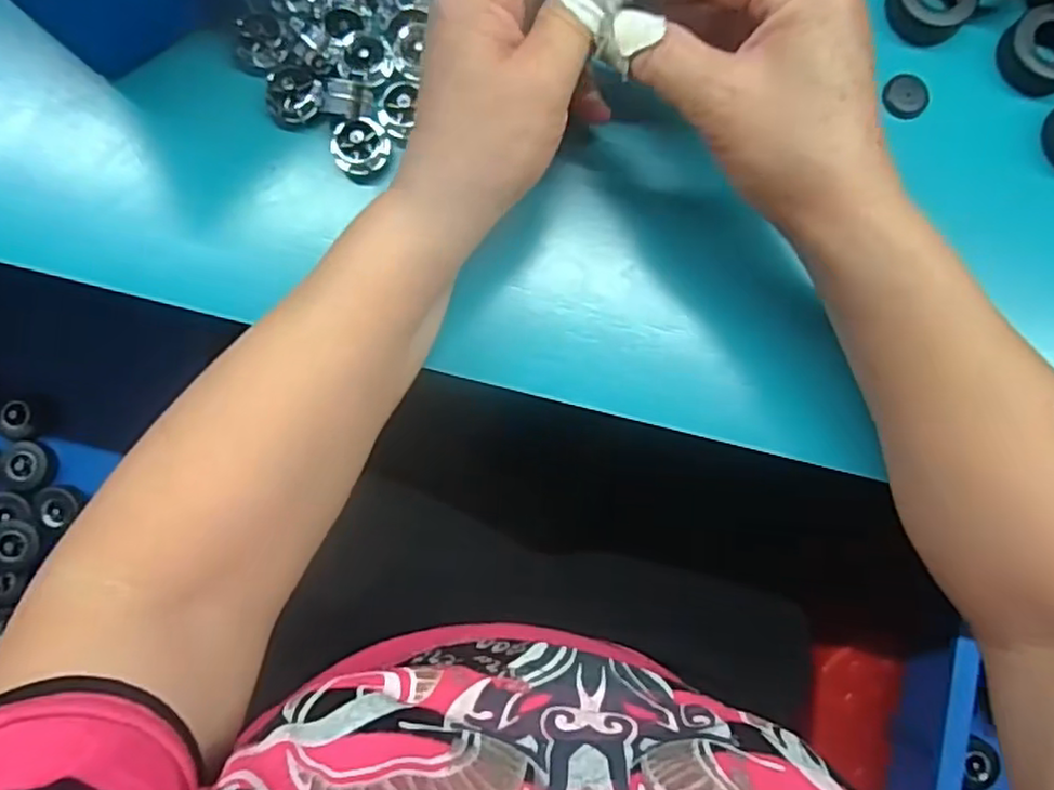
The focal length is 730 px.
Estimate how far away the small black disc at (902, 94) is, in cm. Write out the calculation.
Edge pixels: (881, 96), (929, 96)
Real size ≈ 2.3 cm
Size in pixels = 929 - 881 = 48 px
Depth = focal length * real size / size in pixels = 730 * 2.3 / 48 = 35.0 cm
